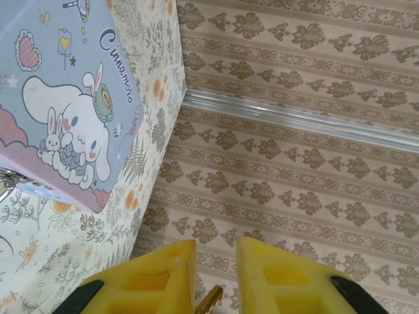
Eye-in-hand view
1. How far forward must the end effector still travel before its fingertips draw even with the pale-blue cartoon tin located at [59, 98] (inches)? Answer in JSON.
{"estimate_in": 3.5}
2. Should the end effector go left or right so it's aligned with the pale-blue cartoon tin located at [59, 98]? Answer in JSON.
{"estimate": "left"}
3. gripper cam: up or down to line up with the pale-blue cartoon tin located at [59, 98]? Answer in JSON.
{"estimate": "up"}
